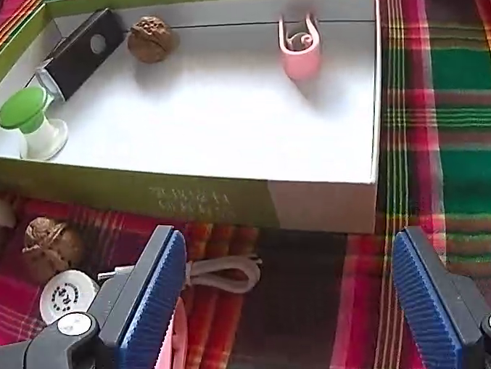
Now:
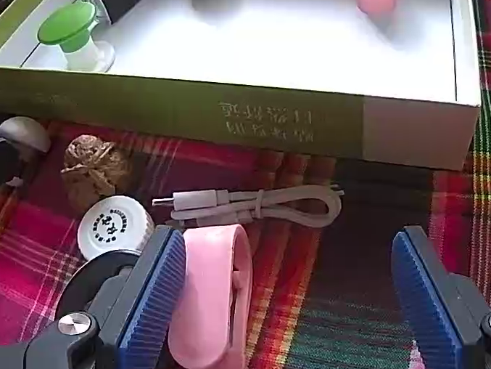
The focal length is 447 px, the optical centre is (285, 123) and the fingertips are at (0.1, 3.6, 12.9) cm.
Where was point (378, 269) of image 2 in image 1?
[294, 328]
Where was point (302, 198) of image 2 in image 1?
[225, 268]
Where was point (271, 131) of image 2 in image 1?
[197, 208]
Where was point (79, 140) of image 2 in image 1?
[35, 223]
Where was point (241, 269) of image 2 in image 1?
[178, 332]
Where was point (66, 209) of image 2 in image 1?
[29, 281]
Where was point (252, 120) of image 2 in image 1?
[179, 200]
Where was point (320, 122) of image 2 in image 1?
[237, 200]
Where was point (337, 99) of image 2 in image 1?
[246, 183]
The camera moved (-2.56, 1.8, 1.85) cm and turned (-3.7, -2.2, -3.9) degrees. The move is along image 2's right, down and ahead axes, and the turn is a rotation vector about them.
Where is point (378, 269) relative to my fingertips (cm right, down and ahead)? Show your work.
Same point in image 1: (294, 328)
Lens distortion: noticeable, but triangulation still works here
Without the rotation = (294, 328) rotated by (3.7, 2.2, 3.9) degrees = (298, 295)
Parallax in x = 298 − 378 = -80 px
Pixels from centre = 298 − 285 = 13 px
Depth = (focal length × move right − pixels from centre × move ahead) / parallax = (447 × (-2.56) − 13 × 1.85) / (-80) = (-1144.32 − 24.05) / (-80) = -1168.37 / (-80) = 14.6 cm
Right of the camera ≈ 3.2 cm
Down from the camera ≈ 5.0 cm
From the fingertips = (right, down, depth) − fingertips = (3.2, 5.0, 14.6) − (0.1, 3.6, 12.9) = (3.1, 1.4, 1.7) cm
Would the fingertips close on that exact spot? maybe
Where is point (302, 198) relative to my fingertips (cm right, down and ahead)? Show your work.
Same point in image 1: (225, 268)
Lens distortion: small
Without the rotation = (225, 268) rotated by (3.7, 2.2, 3.9) degrees = (235, 232)
Parallax in x = 235 − 302 = -67 px
Pixels from centre = 235 − 285 = -50 px
Depth = (focal length × move right − pixels from centre × move ahead) / parallax = (447 × (-2.56) − (-50) × 1.85) / (-67) = (-1144.32 − (-92.5)) / (-67) = -1051.82 / (-67) = 15.7 cm
Right of the camera = (x − centre x) × depth / focal length = (302 − 285) × 15.7 / 447 = 0.6 cm
Down from the camera = (y − centre y) × depth / focal length = (198 − 123) × 15.7 / 447 = 2.6 cm
From the fingertips = (right, down, depth) − fingertips = (0.6, 2.6, 15.7) − (0.1, 3.6, 12.9) = (0.5, -1.0, 2.8) cm
Would the fingertips close on that exact spot? no
